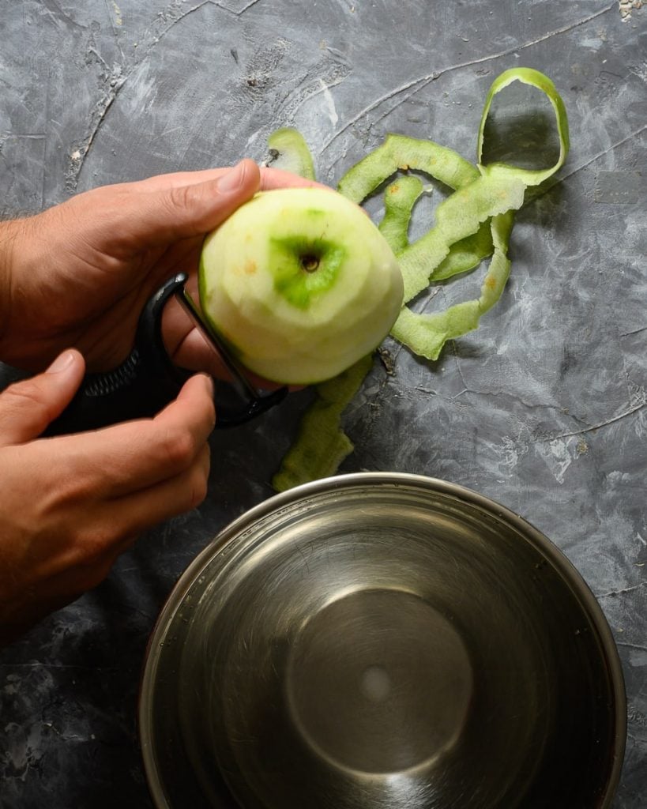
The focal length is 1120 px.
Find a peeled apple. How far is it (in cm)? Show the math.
Location: (299, 284)
Endpoints: (201, 257), (400, 310)
Size in pixels = √((400 − 201)² + (310 − 257)²) = 206 px
Real size ≈ 7.9 cm
Depth = focal length × real size / size in pixels = 1120 × 7.9 / 206 = 43.0 cm
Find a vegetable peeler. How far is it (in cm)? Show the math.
Location: (161, 377)
Endpoints: (49, 426), (284, 386)
Size in pixels = √((284 − 49)² + (426 − 386)²) = 238 px
Real size ≈ 9.4 cm
Depth = focal length × real size / size in pixels = 1120 × 9.4 / 238 = 44.2 cm
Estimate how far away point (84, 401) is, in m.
0.437
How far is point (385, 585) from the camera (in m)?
0.494
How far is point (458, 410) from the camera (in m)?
0.507
